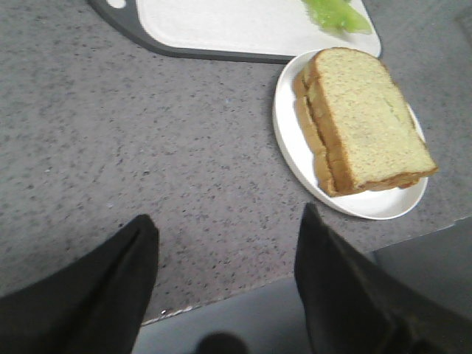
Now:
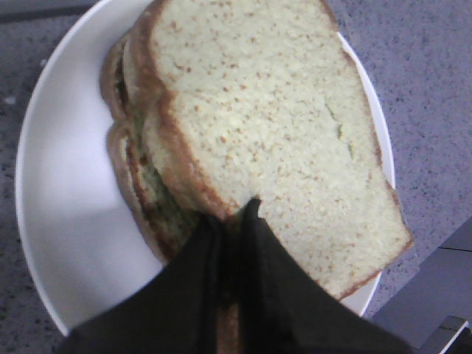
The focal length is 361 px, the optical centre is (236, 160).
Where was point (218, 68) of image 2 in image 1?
[337, 73]
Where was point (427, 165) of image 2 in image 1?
[455, 165]
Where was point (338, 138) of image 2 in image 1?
[392, 112]
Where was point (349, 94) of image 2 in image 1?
[395, 96]
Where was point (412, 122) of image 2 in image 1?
[440, 140]
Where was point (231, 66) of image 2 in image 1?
[342, 74]
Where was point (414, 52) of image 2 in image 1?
[436, 107]
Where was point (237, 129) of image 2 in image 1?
[348, 95]
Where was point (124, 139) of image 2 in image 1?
[304, 100]
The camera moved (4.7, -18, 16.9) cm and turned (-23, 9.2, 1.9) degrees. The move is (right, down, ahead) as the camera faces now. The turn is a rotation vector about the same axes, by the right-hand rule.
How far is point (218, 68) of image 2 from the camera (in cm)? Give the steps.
In image 1: (337, 73)
Lens distortion: small
Corrected for the turn = (337, 73) rotated by (23, -9.2, -1.9) degrees = (284, -104)
Disparity in y = -104 - 68 = -172 px
Pixels from centre = -104 - 160 = -264 px
Depth = (focal length × move down - pixels from centre × move ahead) / disparity = (361 × (-18) - (-264) × 16.9) / (-172) = (-6498 - (-4461.6)) / (-172) = -2036.4 / (-172) = 11.8 cm
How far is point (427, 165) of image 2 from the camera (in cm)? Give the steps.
In image 1: (455, 165)
Lens distortion: small
Corrected for the turn = (455, 165) rotated by (23, -9.2, -1.9) degrees = (393, 12)
Disparity in y = 12 - 165 = -153 px
Pixels from centre = 12 - 160 = -148 px
Depth = (focal length × move down - pixels from centre × move ahead) / disparity = (361 × (-18) - (-148) × 16.9) / (-153) = (-6498 - (-2501.2)) / (-153) = -3996.8 / (-153) = 26.1 cm
